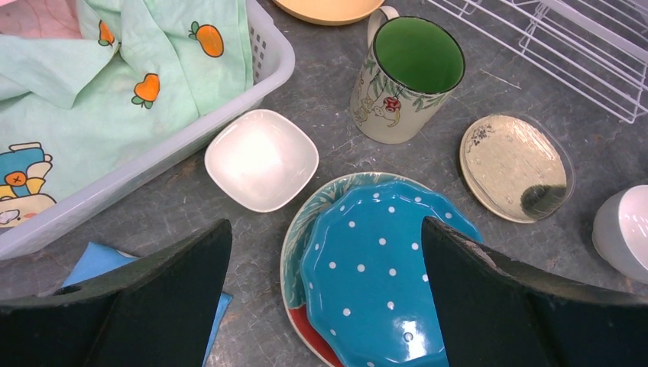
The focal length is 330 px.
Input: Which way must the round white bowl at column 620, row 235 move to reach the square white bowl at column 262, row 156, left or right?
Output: Left.
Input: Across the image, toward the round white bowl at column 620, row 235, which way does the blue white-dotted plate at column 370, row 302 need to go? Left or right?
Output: Right.
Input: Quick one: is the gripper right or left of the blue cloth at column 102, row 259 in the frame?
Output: Right.
